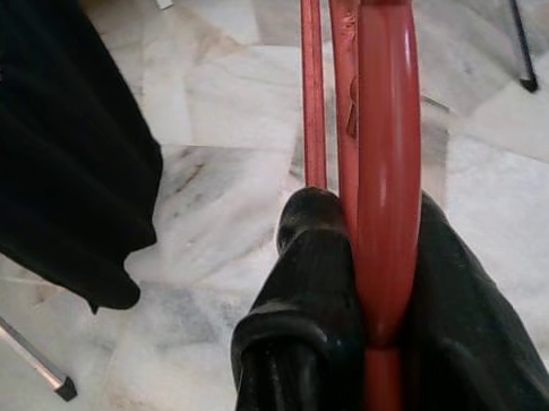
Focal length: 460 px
Looking at this photo, is the spot at column 162, row 313 farther from the camera than the spot at column 480, row 281? (yes/no) yes
Give me the direct distance from the spot at column 451, row 263 to the spot at column 537, row 44. (in cm) 117.2
At what distance from the camera does the spot at column 159, row 337 appear, in cm? 85.7
Range to the spot at column 481, row 279, in cm? 6.0
Work out how far the spot at column 537, row 44 is from the camera's viewpoint. (in cm) 100.5
Estimate depth: the spot at column 94, row 378. (in cm) 84.5
Find the distance between the spot at column 94, row 378 and the spot at column 162, row 313. (in cm) 16.1
Let me know the depth of the spot at column 451, row 263. (in cm) 6.2
